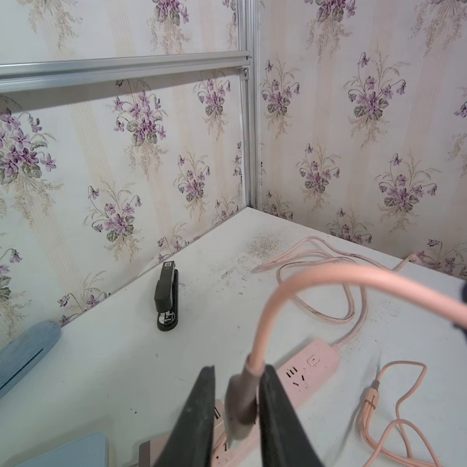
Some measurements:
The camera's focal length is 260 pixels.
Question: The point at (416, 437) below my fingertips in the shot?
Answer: Yes.

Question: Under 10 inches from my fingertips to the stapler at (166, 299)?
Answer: No.

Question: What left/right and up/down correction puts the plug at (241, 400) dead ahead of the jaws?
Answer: 0.0 inches to the right; 0.1 inches down.

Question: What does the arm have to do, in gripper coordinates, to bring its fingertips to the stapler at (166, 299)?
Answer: 4.8 inches to the left; 8.4 inches down; 11.4 inches forward.

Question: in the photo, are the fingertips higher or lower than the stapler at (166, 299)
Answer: Lower.

